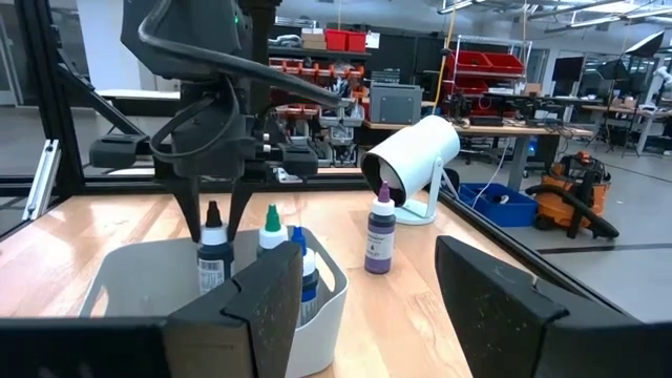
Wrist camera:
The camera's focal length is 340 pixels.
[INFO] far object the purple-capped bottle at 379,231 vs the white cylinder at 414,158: the white cylinder
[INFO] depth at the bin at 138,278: 32.3 centimetres
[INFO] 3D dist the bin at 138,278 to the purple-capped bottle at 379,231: 26.7 centimetres
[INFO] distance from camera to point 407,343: 33.1 centimetres
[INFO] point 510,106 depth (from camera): 357.4 centimetres
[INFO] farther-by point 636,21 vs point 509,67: 82.7 centimetres
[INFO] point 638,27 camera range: 458.3 centimetres
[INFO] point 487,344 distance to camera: 7.6 centimetres
